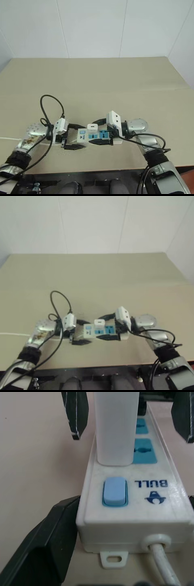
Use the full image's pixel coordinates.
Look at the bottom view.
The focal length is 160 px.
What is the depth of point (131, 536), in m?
0.083
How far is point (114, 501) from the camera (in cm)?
8.1
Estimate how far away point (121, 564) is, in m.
0.091
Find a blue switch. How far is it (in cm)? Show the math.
Pixel: (114, 491)
Endpoints: (102, 491), (127, 491)
Span in pixels = 127 - 102 = 25 px
Actual span: about 1.3 cm
Depth = focal length * actual span / span in pixels = 160 * 1.3 / 25 = 8.3 cm
